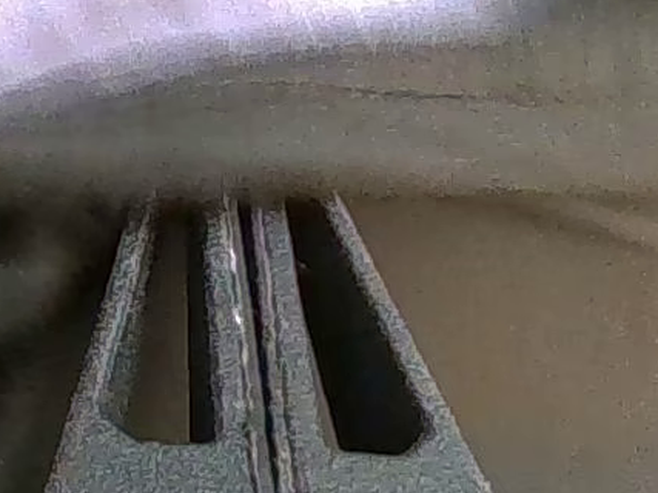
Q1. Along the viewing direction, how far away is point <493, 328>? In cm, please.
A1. 16.2 cm.

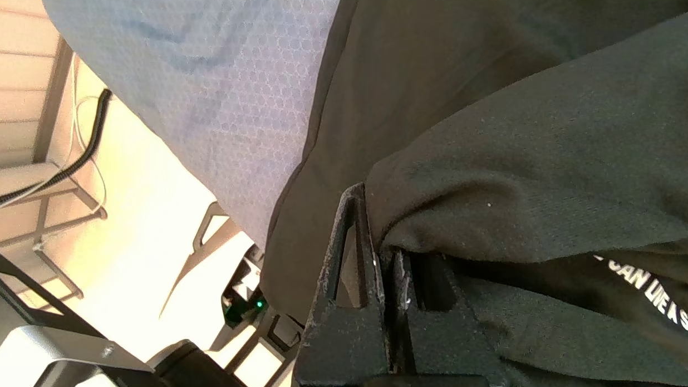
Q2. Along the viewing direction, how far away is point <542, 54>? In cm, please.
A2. 14.6 cm.

